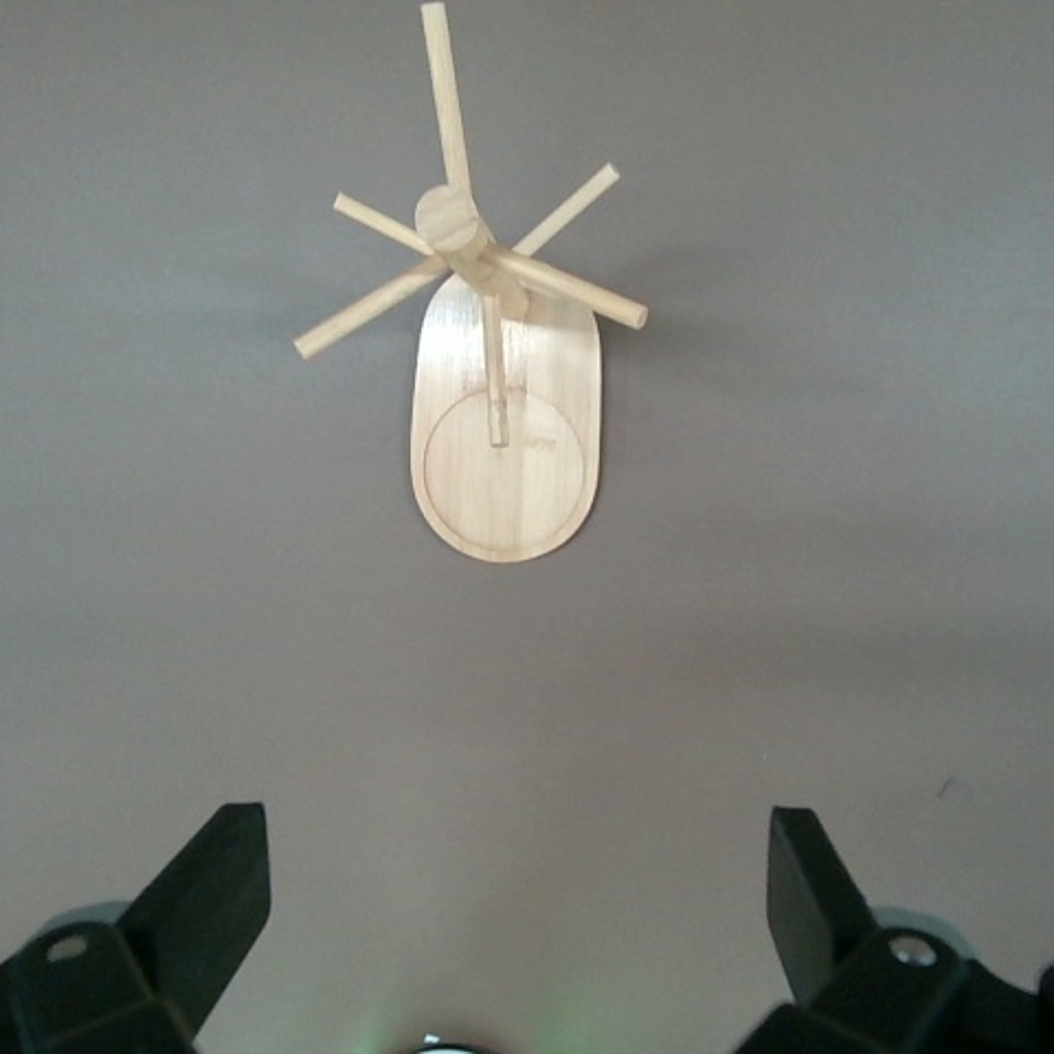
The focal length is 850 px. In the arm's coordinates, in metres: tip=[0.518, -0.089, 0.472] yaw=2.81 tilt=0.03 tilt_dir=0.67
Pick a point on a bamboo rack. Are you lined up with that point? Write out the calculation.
Bamboo rack: at (495, 363)
Spot straight below the gripper: (570, 544)
Gap right in the image: about -0.034 m
Gap up in the image: about 0.120 m
Image right, in the arm's axes = (cos(yaw), sin(yaw)) = (cos(2.81), sin(2.81)) = (-0.946, 0.326)
Image up, in the arm's axes = (-sin(yaw), cos(yaw)) = (-0.326, -0.946)
Move = gap right * image right + gap up * image up = -0.034 * (-0.946, 0.326) + 0.120 * (-0.326, -0.946) = (-0.007, -0.125) m
Goal = tip + move = (0.518, -0.089) + (-0.007, -0.125) = (0.511, -0.214) m
Distance to move = sqrt((-0.007)^2 + (-0.125)^2) = 0.125 m
Lined up (within 0.02 m)? 0.125 >= 0.02, so no
